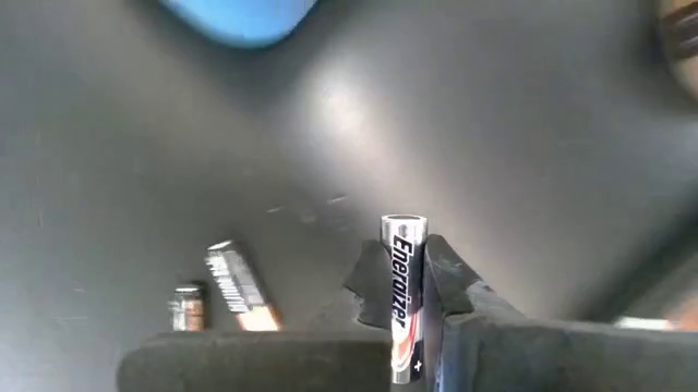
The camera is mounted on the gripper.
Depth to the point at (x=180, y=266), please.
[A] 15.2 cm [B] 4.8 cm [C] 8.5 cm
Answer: [A] 15.2 cm
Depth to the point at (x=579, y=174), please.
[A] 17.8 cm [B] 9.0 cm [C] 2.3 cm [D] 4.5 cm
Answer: [A] 17.8 cm
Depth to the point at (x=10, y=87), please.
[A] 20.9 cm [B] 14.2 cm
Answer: [B] 14.2 cm
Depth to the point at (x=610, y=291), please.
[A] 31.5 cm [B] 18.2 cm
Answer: [B] 18.2 cm
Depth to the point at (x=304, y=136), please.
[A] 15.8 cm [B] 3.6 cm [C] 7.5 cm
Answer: [A] 15.8 cm
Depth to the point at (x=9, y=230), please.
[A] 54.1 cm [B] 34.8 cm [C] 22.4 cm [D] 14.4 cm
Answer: [D] 14.4 cm
